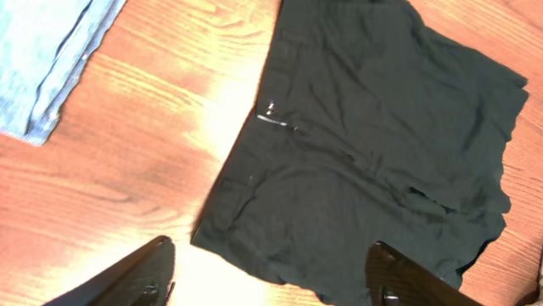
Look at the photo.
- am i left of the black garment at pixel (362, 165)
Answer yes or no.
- Yes
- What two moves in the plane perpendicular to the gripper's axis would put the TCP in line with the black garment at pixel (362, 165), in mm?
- 146 millimeters right, 142 millimeters down
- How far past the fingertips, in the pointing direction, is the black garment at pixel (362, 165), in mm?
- 324 millimeters
